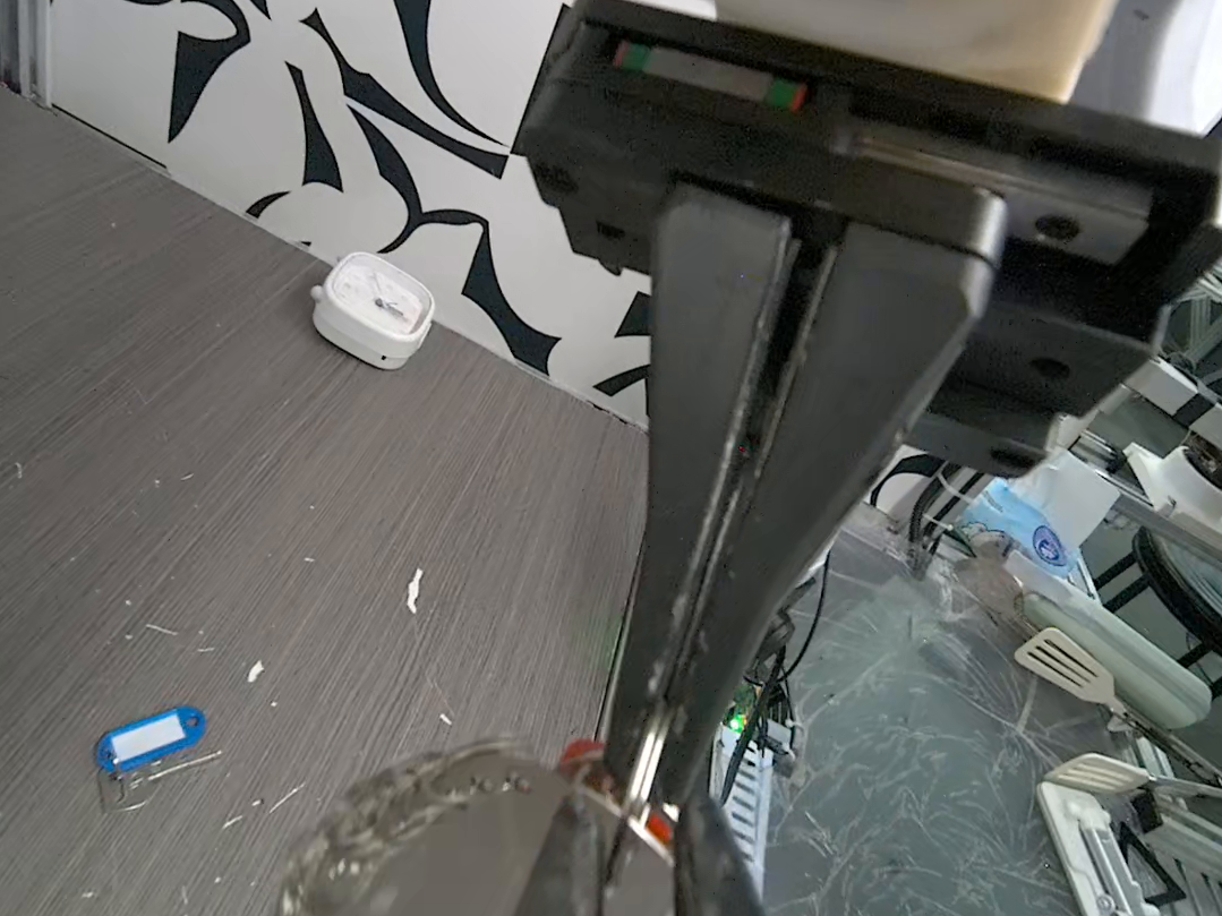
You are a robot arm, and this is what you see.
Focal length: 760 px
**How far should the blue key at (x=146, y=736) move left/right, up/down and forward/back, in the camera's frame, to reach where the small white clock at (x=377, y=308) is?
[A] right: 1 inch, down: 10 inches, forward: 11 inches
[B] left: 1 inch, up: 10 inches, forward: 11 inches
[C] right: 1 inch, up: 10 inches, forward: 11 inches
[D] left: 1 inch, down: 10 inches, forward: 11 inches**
[C]

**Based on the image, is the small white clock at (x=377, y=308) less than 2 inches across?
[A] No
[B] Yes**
[A]

